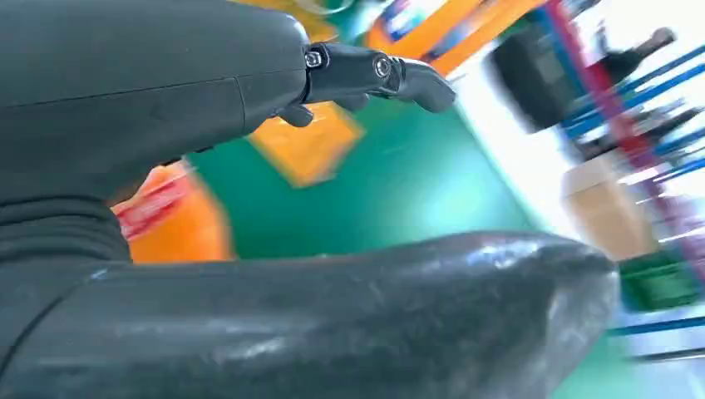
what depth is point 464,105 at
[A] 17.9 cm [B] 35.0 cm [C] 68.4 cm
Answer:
C
